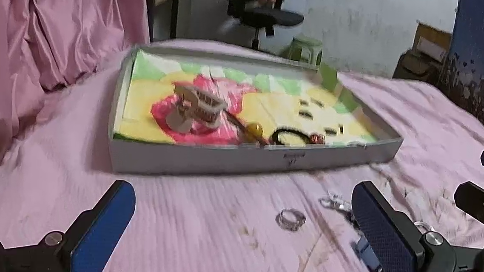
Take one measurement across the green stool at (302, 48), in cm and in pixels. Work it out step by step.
Actual span ≈ 27.7 cm
Opposite edges: (289, 46), (322, 53)
Span in pixels = √((322 - 289)² + (53 - 46)²) = 34 px
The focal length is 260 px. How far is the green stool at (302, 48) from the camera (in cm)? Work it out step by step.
Depth = focal length · actual span / span in pixels = 260 · 27.7 / 34 = 211.8 cm
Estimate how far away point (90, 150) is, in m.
0.214
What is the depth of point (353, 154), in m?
0.271
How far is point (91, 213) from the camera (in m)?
0.075
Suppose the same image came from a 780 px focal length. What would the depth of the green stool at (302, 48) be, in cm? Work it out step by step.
Depth = focal length · actual span / span in pixels = 780 · 27.7 / 34 = 635.5 cm
